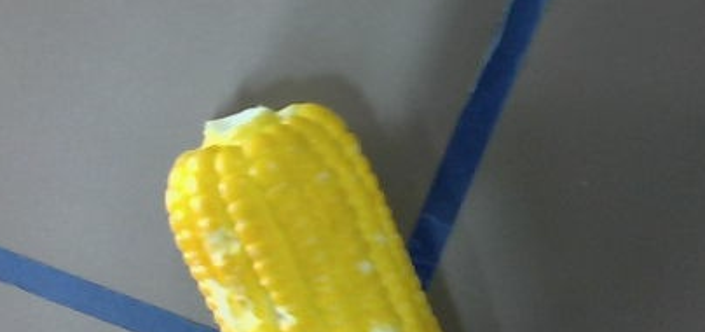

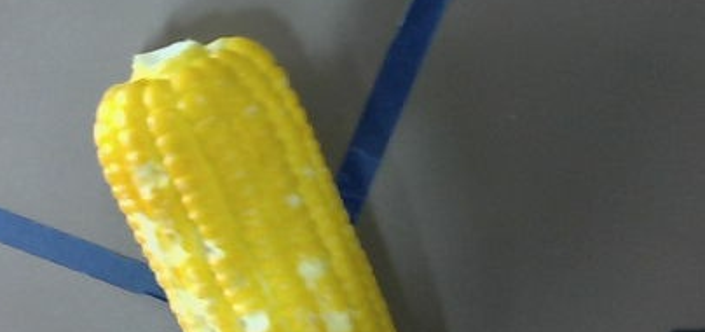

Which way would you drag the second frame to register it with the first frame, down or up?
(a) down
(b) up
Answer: a
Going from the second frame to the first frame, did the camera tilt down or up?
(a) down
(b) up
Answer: b
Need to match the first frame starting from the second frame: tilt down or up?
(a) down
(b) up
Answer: b
